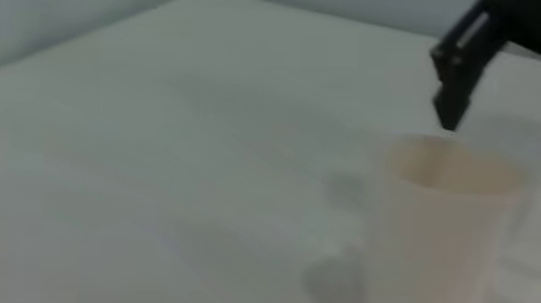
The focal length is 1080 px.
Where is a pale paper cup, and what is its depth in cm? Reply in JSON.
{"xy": [438, 239], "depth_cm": 49.4}
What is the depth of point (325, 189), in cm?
65.5
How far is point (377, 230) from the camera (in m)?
0.503
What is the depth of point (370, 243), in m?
0.509
